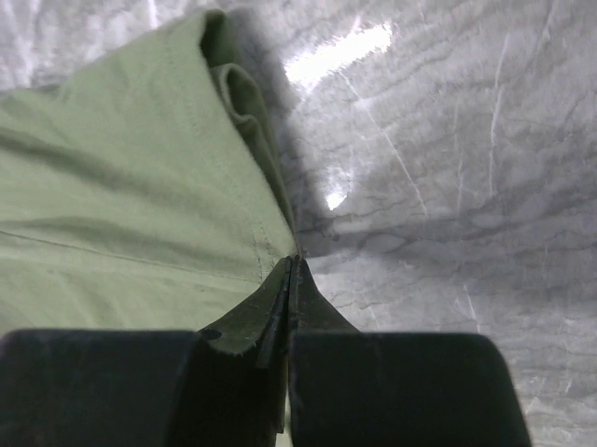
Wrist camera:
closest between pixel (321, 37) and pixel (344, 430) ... Pixel (344, 430)
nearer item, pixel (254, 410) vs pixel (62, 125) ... Pixel (254, 410)
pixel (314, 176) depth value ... 153 millimeters
